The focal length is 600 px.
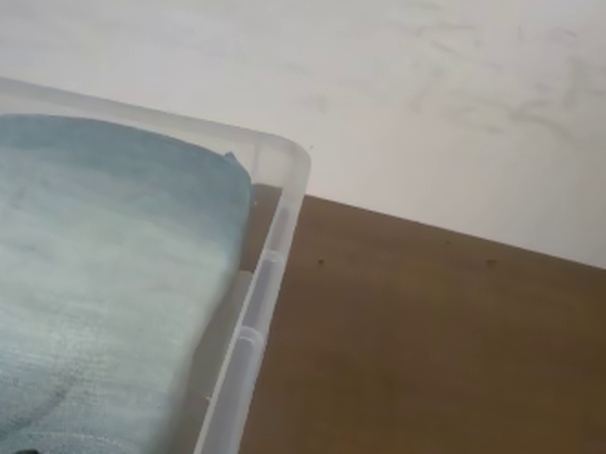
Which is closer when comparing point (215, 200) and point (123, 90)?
point (215, 200)

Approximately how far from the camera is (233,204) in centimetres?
29.9

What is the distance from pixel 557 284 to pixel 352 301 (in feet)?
0.738

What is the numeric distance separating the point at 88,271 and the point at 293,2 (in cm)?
41.9

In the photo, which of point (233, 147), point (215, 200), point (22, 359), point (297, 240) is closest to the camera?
point (22, 359)

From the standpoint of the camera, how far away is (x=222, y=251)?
0.268 m

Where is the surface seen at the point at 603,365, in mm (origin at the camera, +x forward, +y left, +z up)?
(446, -236, -108)

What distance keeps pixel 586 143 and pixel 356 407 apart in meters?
0.379

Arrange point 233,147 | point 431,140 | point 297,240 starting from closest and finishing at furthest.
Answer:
point 233,147, point 297,240, point 431,140

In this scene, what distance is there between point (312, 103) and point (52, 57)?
0.891ft

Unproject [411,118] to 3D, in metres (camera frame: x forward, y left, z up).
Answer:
(0.594, -0.108, 0.108)

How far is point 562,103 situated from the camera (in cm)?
56.2

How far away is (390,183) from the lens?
623 millimetres

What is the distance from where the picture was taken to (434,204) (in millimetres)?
624

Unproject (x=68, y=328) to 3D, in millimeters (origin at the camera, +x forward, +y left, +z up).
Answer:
(201, 78, -34)

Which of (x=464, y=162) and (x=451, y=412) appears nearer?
(x=451, y=412)

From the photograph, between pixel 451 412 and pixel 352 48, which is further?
pixel 352 48

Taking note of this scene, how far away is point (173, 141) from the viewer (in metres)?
0.318

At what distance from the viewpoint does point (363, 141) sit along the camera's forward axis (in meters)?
0.612

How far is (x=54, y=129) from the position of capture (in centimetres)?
29.6

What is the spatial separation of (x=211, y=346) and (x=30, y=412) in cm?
6.9

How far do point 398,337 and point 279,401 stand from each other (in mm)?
118

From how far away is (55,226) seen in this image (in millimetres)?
241
